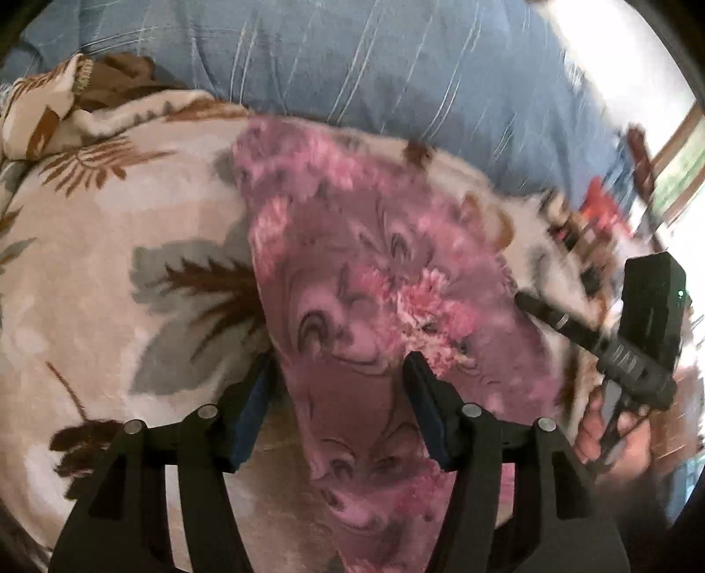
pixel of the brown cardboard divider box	Not visible.
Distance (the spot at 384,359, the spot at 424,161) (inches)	13.6
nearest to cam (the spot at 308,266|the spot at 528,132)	spot at 308,266
